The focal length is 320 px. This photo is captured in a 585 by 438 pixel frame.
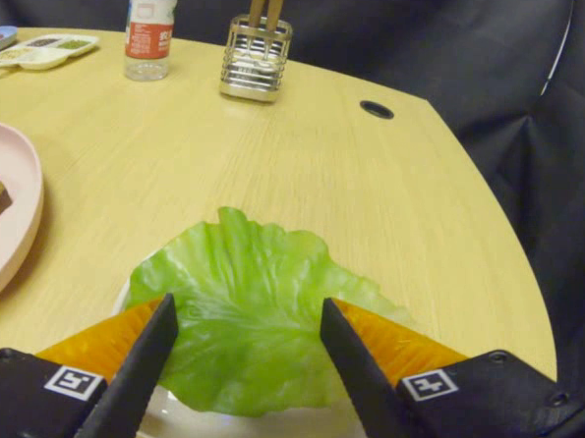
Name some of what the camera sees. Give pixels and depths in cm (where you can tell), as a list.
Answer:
- white tray [253, 429]
- divided white dish [46, 50]: 34.4 cm
- bright green lettuce leaf [245, 303]
- table [233, 156]: 28.3 cm
- pink plate [2, 245]: 13.9 cm
- water bottle [152, 9]

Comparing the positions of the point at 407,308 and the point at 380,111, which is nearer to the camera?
the point at 407,308

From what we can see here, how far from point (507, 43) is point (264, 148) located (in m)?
0.72

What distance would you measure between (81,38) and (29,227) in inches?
20.75

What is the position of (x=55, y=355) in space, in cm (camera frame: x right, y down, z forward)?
(-8.0, 6.1, 7.7)

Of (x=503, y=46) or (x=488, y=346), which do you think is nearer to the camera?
(x=488, y=346)

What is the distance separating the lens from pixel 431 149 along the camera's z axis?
0.40 metres

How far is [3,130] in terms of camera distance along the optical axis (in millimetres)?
174

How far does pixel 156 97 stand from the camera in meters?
0.34

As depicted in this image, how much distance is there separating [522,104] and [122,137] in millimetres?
896

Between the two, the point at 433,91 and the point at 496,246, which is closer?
the point at 496,246

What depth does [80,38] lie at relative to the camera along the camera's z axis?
1.309 ft

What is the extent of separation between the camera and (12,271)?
12.3cm

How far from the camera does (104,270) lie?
16.4cm

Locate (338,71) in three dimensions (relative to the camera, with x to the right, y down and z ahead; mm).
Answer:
(118, -396, 670)

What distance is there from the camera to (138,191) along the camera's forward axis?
0.715ft

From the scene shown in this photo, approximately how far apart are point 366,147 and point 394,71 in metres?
0.46

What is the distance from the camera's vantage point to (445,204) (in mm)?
309
